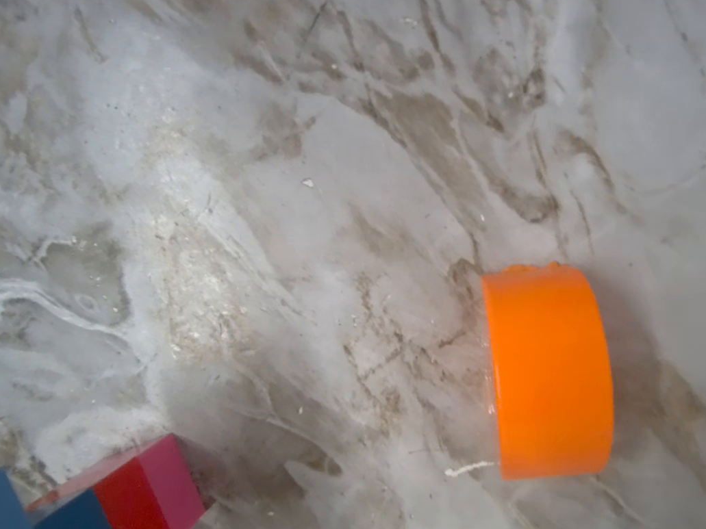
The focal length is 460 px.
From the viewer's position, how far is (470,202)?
155mm

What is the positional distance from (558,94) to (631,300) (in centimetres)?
6.9

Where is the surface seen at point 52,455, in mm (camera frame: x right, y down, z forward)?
(-112, 69, 195)

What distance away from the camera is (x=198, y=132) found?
0.175m

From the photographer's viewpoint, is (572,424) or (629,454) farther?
(629,454)

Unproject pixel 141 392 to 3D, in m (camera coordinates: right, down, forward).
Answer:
(-0.076, 0.045, 0.185)

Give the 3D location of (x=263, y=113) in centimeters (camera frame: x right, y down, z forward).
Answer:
(-2.8, -4.7, 16.9)

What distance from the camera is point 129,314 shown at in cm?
18.4

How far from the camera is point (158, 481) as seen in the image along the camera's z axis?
0.555 ft

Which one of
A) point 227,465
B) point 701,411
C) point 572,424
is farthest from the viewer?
point 227,465

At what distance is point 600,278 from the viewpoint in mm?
146

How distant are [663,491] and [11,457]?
24.6 centimetres

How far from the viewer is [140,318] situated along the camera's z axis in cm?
18.3

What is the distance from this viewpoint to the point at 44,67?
185mm

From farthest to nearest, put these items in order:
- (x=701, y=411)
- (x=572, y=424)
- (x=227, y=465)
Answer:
1. (x=227, y=465)
2. (x=701, y=411)
3. (x=572, y=424)

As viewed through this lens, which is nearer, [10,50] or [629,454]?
[629,454]

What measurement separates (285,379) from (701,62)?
0.172 m

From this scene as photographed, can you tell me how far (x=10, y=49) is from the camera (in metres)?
0.188

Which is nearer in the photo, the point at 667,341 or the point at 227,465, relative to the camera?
the point at 667,341

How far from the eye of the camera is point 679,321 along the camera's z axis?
0.140 meters

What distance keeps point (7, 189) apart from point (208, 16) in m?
0.092

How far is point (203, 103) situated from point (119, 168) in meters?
0.037

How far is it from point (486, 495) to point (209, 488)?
105mm
